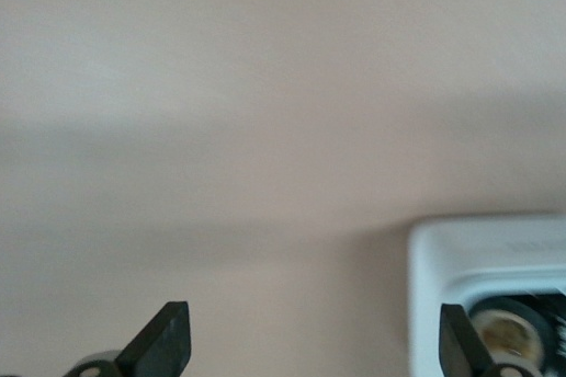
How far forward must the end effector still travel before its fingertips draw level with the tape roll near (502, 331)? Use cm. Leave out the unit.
5.8
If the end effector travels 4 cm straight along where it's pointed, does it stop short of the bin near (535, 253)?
Yes
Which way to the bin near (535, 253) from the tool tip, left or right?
right
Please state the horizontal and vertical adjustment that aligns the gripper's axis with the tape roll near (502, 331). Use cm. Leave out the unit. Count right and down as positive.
9.6, 2.9
